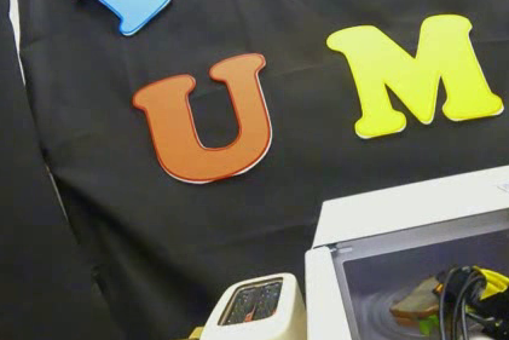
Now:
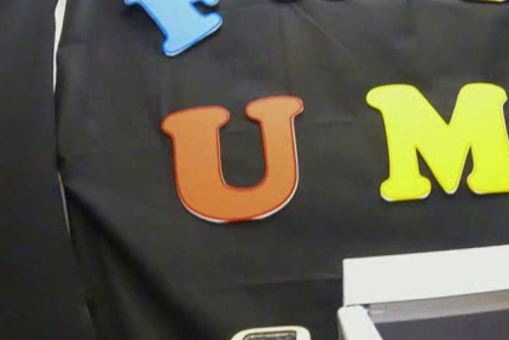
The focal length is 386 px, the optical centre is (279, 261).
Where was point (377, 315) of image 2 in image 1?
[346, 253]
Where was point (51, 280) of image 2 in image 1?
[57, 263]
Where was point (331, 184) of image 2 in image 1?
[307, 130]
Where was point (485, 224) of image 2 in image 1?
[467, 151]
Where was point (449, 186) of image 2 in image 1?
[424, 117]
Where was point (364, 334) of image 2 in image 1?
[324, 275]
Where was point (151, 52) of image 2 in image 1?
[110, 36]
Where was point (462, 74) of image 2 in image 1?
[421, 8]
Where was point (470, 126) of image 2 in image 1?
[438, 57]
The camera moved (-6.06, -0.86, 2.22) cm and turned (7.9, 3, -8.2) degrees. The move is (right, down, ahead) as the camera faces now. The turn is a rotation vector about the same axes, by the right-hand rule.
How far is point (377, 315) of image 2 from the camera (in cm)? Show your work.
Match in image 1: (346, 253)
Lens distortion: too large to triangulate
Depth by eye ≈ 41.5 cm
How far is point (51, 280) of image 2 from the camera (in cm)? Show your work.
Match in image 1: (57, 263)
Lens distortion: too large to triangulate
Depth by eye ≈ 72.0 cm
